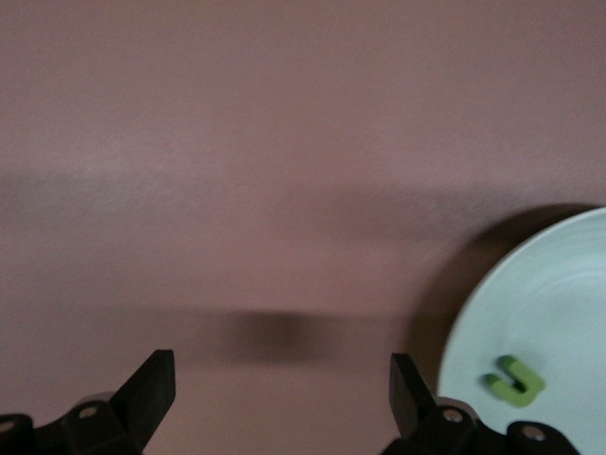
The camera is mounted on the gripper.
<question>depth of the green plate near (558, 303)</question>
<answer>20.6 cm or so.</answer>
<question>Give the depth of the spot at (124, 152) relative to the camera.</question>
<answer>It's 20.0 cm away.</answer>
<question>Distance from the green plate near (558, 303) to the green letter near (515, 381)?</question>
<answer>That's roughly 5.0 cm.</answer>
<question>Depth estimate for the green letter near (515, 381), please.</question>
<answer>It's roughly 20.8 cm from the lens.</answer>
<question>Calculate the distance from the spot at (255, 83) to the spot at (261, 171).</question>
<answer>Estimated: 4.7 cm.</answer>
